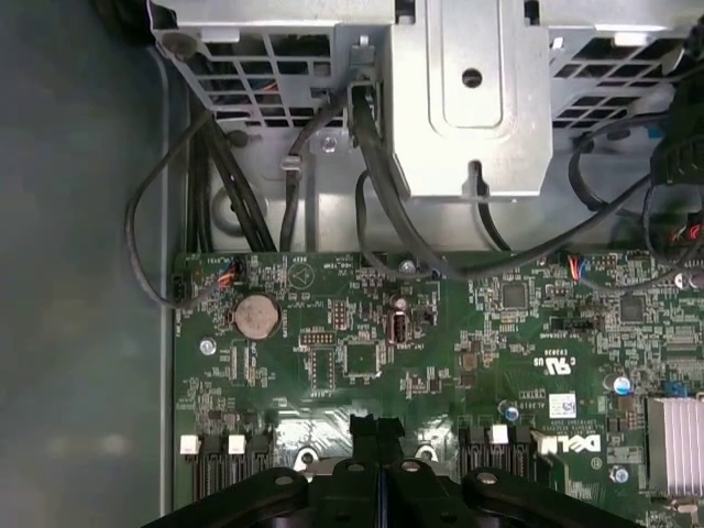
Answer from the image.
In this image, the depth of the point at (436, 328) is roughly 21.0 centimetres.
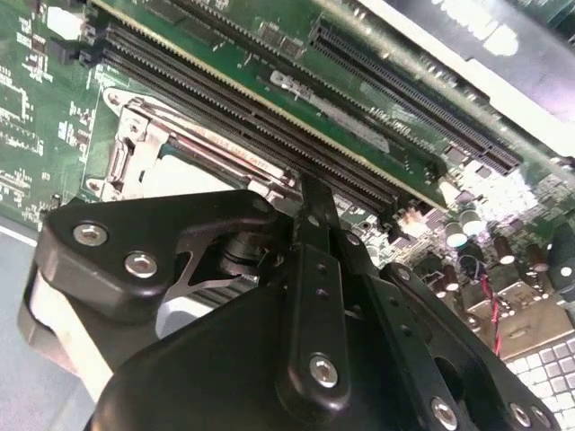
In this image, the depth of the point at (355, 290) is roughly 10.1 centimetres.
